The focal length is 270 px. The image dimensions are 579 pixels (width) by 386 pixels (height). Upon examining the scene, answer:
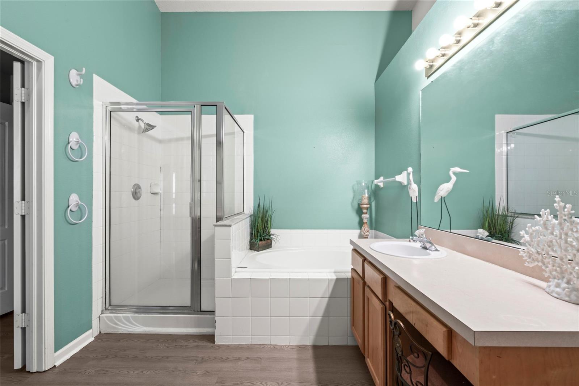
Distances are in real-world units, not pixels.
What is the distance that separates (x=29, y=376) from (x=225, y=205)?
1.57 metres

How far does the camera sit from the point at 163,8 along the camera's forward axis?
3.03m

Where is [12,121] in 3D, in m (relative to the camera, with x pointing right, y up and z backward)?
(-2.65, 0.68, -2.62)

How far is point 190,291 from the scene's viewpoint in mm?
2188

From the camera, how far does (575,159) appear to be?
935 mm

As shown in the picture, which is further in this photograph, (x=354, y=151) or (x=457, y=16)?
(x=354, y=151)

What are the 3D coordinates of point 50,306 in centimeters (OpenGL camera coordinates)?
(-147, -70, -168)

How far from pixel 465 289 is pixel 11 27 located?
8.08 feet

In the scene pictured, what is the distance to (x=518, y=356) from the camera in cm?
66

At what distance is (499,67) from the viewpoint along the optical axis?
1275 mm

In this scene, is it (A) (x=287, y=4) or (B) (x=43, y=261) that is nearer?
(B) (x=43, y=261)

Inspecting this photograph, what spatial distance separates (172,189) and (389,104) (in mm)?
2111

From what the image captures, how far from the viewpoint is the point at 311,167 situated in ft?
10.0

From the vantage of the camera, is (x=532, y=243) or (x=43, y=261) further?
(x=43, y=261)

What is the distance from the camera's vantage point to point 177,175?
2254mm

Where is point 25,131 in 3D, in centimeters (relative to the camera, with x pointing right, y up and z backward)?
(-157, 37, -163)

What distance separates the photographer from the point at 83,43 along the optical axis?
6.50ft

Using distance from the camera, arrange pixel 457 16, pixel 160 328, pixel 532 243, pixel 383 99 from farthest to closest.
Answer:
pixel 383 99
pixel 160 328
pixel 457 16
pixel 532 243

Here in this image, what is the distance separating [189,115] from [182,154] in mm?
326

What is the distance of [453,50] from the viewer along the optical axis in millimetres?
1662

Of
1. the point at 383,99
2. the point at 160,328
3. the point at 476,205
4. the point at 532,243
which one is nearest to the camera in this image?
the point at 532,243

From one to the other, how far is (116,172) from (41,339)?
1.20 metres

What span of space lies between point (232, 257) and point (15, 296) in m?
1.27
